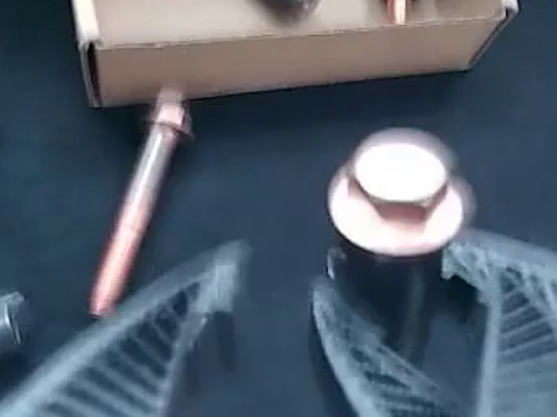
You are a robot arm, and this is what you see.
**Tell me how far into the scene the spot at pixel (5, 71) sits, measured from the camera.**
0.243m

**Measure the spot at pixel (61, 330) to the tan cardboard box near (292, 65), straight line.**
0.110m

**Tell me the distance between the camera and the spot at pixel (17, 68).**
0.244m

